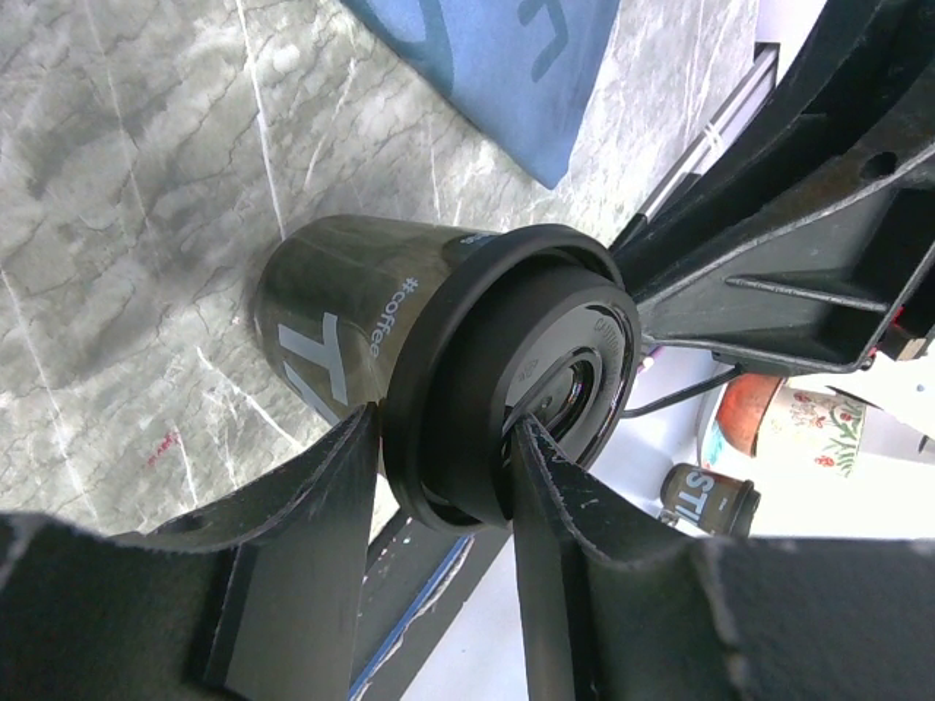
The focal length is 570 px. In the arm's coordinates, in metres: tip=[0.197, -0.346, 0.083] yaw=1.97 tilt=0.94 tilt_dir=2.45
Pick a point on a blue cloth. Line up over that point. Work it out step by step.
Blue cloth: pixel (514, 62)
Going straight down, the gripper lands at: (275, 336)
Gap right in the image ≈ 0.128 m
Gap up in the image ≈ 0.080 m
Image right, in the arm's axes = (cos(yaw), sin(yaw)) = (cos(1.97), sin(1.97)) = (-0.389, 0.921)
Image up, in the arm's axes = (-sin(yaw), cos(yaw)) = (-0.921, -0.389)
Move = gap right × image right + gap up × image up = 0.128 × (-0.389, 0.921) + 0.080 × (-0.921, -0.389) = (-0.123, 0.087) m
New position = tip + move = (0.197, -0.346) + (-0.123, 0.087) = (0.074, -0.259) m
Length of the move = √((-0.123)² + 0.087²) = 0.151 m
Already lined up (within 0.02 m)? 0.151 ≥ 0.02, so no
